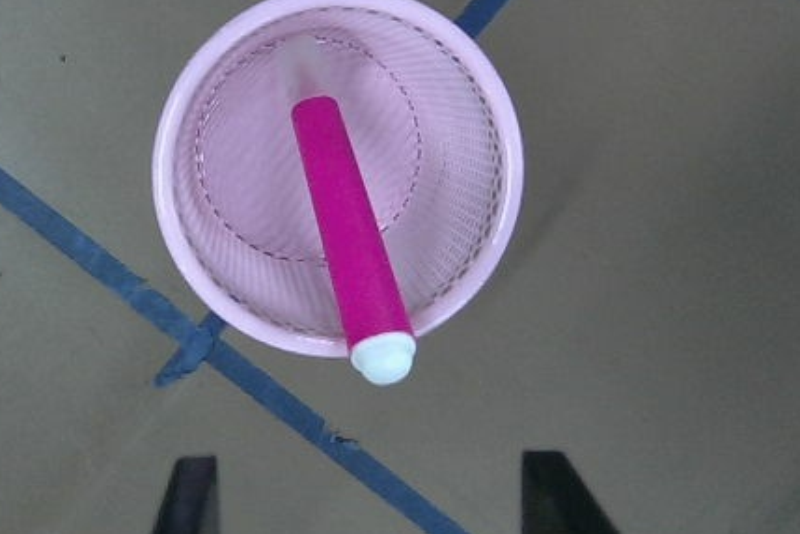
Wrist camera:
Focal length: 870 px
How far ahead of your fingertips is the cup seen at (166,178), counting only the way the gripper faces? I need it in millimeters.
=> 53 mm.
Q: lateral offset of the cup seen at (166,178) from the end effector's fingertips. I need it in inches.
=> Left by 1.8 in.
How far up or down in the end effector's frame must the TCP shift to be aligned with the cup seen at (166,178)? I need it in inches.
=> Up by 2.1 in.
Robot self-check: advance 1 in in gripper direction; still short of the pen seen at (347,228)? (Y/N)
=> Y.
